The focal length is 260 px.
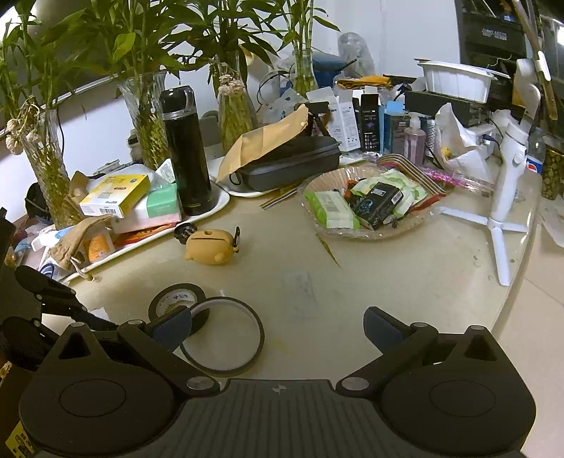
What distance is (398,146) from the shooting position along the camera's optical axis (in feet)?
1.833

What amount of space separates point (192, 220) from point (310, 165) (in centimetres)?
23.9

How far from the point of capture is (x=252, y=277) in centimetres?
33.4

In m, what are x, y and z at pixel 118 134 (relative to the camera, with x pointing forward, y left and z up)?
(0.839, 0.632, 0.438)

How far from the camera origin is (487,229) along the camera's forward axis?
13.74 inches

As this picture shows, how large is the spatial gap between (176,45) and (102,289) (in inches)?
20.43

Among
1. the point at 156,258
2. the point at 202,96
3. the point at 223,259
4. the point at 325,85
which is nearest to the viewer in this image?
the point at 223,259

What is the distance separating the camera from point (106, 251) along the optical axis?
36.6 centimetres

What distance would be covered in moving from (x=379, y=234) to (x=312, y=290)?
0.442 ft

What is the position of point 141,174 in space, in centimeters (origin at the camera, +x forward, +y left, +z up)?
(43.0, 25.2, 13.0)

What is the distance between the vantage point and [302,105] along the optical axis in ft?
1.530

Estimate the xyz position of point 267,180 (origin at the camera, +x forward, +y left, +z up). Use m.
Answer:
(0.471, 0.020, 0.116)

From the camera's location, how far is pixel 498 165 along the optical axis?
573mm

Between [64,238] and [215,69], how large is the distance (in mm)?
516

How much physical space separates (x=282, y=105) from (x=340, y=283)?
55.8 cm

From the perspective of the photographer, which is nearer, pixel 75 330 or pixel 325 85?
pixel 75 330

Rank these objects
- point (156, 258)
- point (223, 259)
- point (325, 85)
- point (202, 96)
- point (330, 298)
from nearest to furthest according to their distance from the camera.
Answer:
point (330, 298) < point (223, 259) < point (156, 258) < point (202, 96) < point (325, 85)

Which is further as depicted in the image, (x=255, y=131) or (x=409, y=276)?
(x=255, y=131)

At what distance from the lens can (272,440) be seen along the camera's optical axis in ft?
0.122

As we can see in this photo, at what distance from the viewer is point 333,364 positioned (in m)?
0.226

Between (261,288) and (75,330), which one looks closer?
(75,330)

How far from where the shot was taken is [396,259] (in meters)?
0.328

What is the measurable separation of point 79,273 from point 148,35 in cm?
43.2
